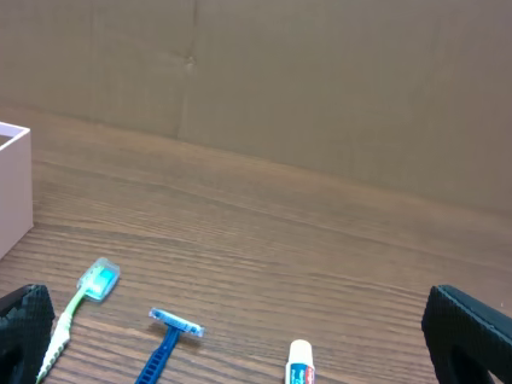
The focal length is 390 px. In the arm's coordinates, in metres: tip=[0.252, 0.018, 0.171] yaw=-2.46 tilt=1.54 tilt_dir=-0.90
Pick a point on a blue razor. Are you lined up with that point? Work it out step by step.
Blue razor: pixel (166, 342)
Spot straight below the gripper: below the picture
Error right in the picture ≈ -0.013 m
Error up in the picture ≈ 0.132 m
Picture right, in the arm's axes = (cos(yaw), sin(yaw)) = (cos(-2.46), sin(-2.46)) = (-0.777, -0.630)
Picture up, in the arm's axes = (-sin(yaw), cos(yaw)) = (0.630, -0.777)
Move = error right × picture right + error up × picture up = -0.013 × (-0.777, -0.630) + 0.132 × (0.630, -0.777) = (0.093, -0.094) m
Target = tip + move = (0.252, 0.018) + (0.093, -0.094) = (0.345, -0.076) m
Distance to move = √(0.093² + (-0.094)²) = 0.132 m
Lined up (within 0.02 m)? 0.132 ≥ 0.02, so no
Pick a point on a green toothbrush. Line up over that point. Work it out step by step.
Green toothbrush: pixel (79, 300)
Spot straight below the gripper: below the picture
Error right in the picture ≈ -0.087 m
Error up in the picture ≈ 0.157 m
Picture right, in the arm's axes = (cos(yaw), sin(yaw)) = (cos(-2.46), sin(-2.46)) = (-0.777, -0.630)
Picture up, in the arm's axes = (-sin(yaw), cos(yaw)) = (0.630, -0.777)
Move = error right × picture right + error up × picture up = -0.087 × (-0.777, -0.630) + 0.157 × (0.630, -0.777) = (0.167, -0.067) m
Target = tip + move = (0.252, 0.018) + (0.167, -0.067) = (0.419, -0.049) m
Distance to move = √(0.167² + (-0.067)²) = 0.180 m
Lined up before the move (within 0.02 m)? 0.180 ≥ 0.02, so no
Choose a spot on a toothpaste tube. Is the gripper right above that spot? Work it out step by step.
Toothpaste tube: pixel (300, 365)
Spot straight below the gripper: below the picture
Error right in the picture ≈ 0.083 m
Error up in the picture ≈ 0.117 m
Picture right, in the arm's axes = (cos(yaw), sin(yaw)) = (cos(-2.46), sin(-2.46)) = (-0.777, -0.630)
Picture up, in the arm's axes = (-sin(yaw), cos(yaw)) = (0.630, -0.777)
Move = error right × picture right + error up × picture up = 0.083 × (-0.777, -0.630) + 0.117 × (0.630, -0.777) = (0.009, -0.143) m
Target = tip + move = (0.252, 0.018) + (0.009, -0.143) = (0.261, -0.125) m
Distance to move = √(0.009² + (-0.143)²) = 0.143 m
Lined up (within 0.02 m)? 0.143 ≥ 0.02, so no
